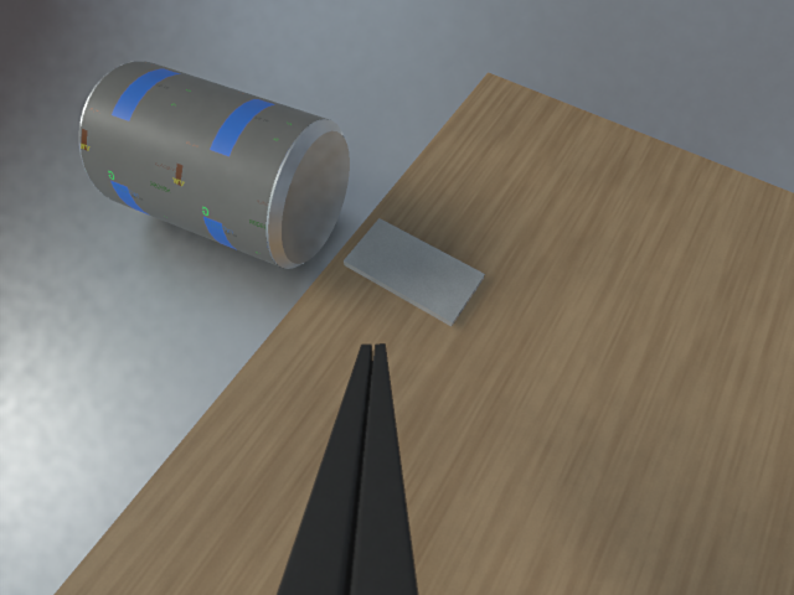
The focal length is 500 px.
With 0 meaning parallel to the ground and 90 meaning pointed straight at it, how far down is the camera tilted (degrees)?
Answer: 61 degrees.
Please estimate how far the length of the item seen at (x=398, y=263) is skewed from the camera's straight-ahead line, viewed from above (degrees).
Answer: 56 degrees.
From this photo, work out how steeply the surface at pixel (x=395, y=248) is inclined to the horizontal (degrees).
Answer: 0 degrees.
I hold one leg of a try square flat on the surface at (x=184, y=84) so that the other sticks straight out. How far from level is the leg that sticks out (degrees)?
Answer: 71 degrees.
